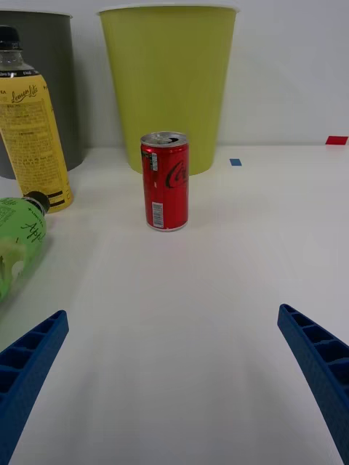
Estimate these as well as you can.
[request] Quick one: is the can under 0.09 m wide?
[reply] yes
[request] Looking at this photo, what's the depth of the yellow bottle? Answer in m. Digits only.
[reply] 0.326
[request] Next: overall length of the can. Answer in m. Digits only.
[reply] 0.111
